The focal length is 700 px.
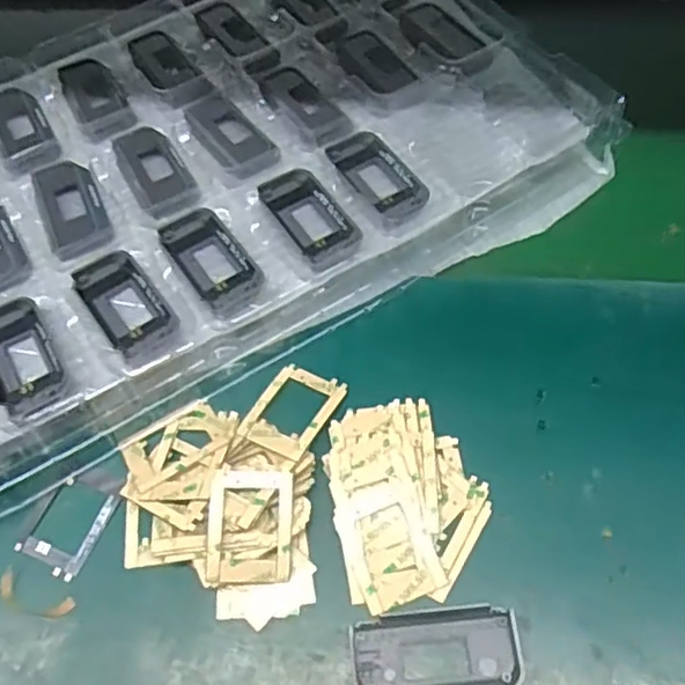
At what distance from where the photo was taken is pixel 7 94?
491mm

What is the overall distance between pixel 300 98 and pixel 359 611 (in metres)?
0.333

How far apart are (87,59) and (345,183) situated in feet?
0.738

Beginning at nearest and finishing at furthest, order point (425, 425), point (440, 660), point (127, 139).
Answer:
point (440, 660) < point (425, 425) < point (127, 139)

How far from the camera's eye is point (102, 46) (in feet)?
1.671

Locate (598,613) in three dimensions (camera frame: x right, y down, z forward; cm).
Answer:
(12.1, 12.8, 32.9)

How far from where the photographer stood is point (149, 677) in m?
0.323

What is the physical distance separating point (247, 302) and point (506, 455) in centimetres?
16.4

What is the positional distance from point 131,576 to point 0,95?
35.1 centimetres

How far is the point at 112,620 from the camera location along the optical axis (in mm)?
337

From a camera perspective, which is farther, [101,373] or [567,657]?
[101,373]

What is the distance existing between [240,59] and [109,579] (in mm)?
353

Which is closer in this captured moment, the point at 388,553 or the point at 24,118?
the point at 388,553

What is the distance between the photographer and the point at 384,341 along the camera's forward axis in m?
0.405

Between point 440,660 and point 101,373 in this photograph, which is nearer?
point 440,660

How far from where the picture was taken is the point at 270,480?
0.348 metres

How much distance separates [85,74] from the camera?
50.1 centimetres

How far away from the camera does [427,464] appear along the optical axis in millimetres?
360

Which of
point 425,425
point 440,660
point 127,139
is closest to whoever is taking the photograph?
point 440,660

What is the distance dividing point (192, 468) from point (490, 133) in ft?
0.950

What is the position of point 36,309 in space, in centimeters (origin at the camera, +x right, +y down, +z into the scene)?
(-17.3, -1.9, 39.3)

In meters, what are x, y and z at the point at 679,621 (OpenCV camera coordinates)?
(0.157, 0.130, 0.324)

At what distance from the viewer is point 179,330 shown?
38.0 cm
